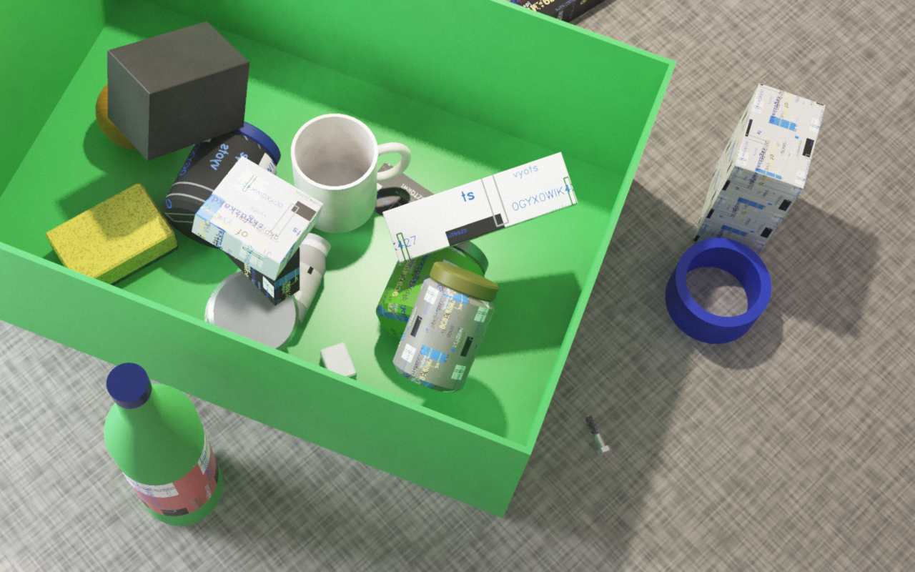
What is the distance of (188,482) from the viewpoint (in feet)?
3.479

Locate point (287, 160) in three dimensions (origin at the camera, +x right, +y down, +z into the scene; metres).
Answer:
(-0.180, -0.133, 1.330)

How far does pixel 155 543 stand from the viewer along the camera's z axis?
3.823 feet

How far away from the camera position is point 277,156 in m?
1.277

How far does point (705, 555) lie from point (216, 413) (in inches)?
19.21

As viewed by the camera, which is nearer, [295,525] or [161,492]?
[161,492]

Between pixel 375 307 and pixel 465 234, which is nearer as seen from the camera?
pixel 465 234

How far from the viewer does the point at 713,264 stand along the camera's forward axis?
1311mm

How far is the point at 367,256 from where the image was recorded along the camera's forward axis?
4.239 feet

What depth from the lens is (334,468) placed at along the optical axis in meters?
1.205

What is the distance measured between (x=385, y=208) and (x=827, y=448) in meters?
0.508

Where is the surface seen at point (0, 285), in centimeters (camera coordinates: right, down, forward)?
(-41.2, 0.0, 113.2)

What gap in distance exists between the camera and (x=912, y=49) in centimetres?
144.5

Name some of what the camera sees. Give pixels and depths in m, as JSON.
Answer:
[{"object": "bottle", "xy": [161, 447], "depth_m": 0.985}, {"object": "box", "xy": [176, 89], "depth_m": 1.144}]

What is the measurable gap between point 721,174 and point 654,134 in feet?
0.426

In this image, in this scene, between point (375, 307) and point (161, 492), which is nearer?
point (161, 492)

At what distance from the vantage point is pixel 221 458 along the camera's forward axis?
3.940 feet

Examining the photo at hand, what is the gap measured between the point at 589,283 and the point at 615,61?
24.2 cm
